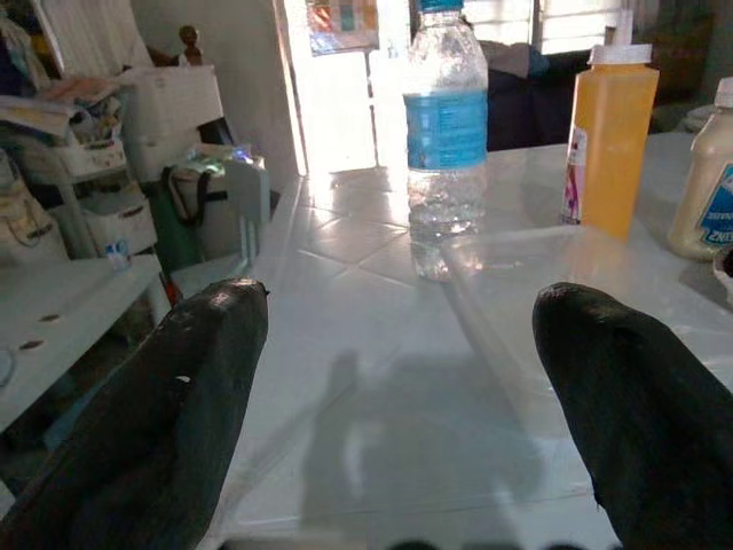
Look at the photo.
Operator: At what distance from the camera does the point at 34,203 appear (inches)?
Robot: 55.2 inches
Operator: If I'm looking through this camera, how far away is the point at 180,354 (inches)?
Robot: 2.6 inches
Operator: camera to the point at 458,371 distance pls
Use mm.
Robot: 271 millimetres
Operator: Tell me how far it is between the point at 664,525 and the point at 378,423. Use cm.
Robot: 18.4 centimetres
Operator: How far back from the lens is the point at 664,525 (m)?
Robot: 0.062 metres
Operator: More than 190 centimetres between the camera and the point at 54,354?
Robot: no
